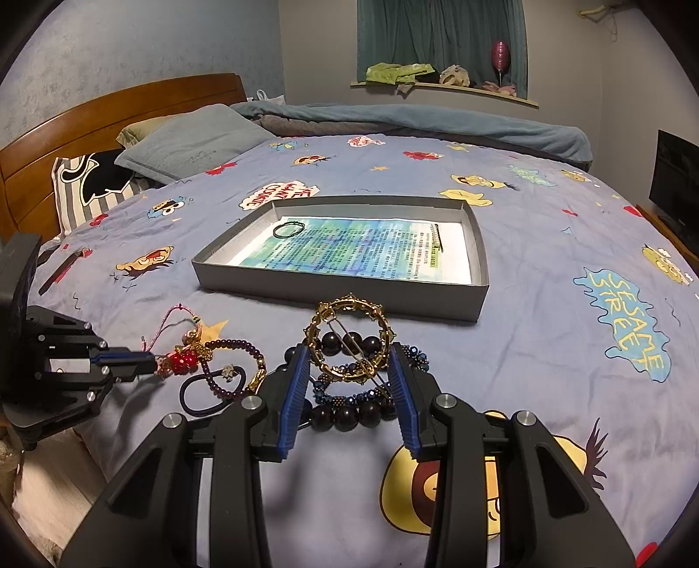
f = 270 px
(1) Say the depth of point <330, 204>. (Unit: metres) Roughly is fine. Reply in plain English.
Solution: Point <330, 204> sits 0.38 metres from the camera.
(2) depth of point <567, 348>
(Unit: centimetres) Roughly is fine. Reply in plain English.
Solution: The range from the camera to point <567, 348> is 16 centimetres.
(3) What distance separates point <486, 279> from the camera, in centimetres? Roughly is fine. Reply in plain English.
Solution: Looking through the camera, point <486, 279> is about 19 centimetres away.
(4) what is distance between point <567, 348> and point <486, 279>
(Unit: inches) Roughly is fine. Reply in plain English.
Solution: As the crow flies, point <567, 348> to point <486, 279> is 4 inches.
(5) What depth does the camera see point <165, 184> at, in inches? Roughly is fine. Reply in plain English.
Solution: The depth of point <165, 184> is 28 inches.
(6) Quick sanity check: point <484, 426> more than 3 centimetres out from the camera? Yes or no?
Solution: Yes.
